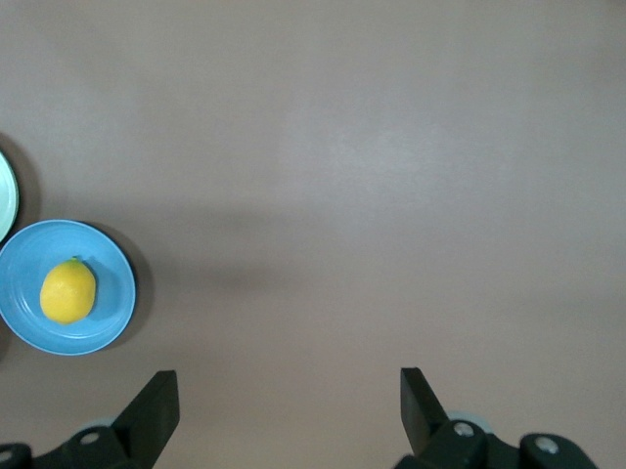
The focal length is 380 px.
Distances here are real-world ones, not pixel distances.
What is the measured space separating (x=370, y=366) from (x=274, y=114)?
0.399m

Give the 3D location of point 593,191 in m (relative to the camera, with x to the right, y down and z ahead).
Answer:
(0.404, -0.066, 0.545)

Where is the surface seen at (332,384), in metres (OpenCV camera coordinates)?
(0.026, 0.229, 0.582)

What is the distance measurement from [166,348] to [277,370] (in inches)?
6.73

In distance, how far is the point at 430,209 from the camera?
1.793 feet

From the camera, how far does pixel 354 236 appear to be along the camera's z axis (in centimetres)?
55.1

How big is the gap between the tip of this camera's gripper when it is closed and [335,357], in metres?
0.432

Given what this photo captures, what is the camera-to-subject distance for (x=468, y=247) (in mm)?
555

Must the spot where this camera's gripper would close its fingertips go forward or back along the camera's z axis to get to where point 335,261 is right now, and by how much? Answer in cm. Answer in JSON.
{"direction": "forward", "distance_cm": 39.2}

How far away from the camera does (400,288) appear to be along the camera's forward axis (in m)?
0.562

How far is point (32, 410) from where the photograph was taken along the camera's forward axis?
58.3 centimetres

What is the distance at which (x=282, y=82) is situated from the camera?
20.53 inches

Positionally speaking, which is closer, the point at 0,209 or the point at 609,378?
the point at 0,209

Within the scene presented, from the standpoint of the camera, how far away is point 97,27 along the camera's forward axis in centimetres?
51.0

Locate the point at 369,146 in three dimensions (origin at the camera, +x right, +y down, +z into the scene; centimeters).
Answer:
(7.6, -12.7, 53.4)

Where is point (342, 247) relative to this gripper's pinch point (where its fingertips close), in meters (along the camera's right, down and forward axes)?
(0.051, -0.043, 0.389)

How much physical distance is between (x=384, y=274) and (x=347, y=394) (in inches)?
7.79

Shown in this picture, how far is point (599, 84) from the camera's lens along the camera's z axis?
52.5 cm

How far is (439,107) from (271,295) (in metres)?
0.361

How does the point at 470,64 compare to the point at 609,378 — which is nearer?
the point at 470,64

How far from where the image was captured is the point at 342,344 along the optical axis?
1.879 ft

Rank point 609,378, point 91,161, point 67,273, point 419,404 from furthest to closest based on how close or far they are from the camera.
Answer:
point 609,378
point 91,161
point 67,273
point 419,404

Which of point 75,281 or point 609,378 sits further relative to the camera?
point 609,378

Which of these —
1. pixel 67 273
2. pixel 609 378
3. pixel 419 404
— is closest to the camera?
pixel 419 404

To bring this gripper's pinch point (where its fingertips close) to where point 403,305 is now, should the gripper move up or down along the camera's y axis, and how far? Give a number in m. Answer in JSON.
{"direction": "down", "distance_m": 0.044}

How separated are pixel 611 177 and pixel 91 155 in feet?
2.450

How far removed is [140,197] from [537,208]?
575 millimetres
